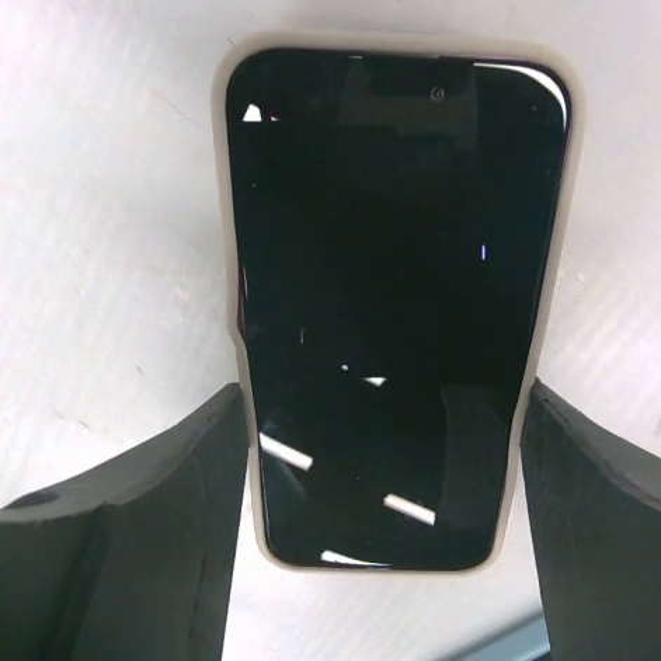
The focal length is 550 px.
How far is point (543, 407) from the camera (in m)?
0.123
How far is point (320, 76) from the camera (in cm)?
10.4
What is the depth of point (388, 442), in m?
0.144
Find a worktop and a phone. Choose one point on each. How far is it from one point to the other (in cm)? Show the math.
Worktop: at (70, 156), depth ≈ 13.7 cm
Phone: at (393, 268), depth ≈ 12.3 cm
Gap across the image ≈ 8.7 cm
Depth gap = 13.7 - 12.3 = 1.4 cm
Distance = sqrt(gap across the image^2 + depth gap^2) = sqrt(8.7^2 + 1.4^2) = 8.8 cm
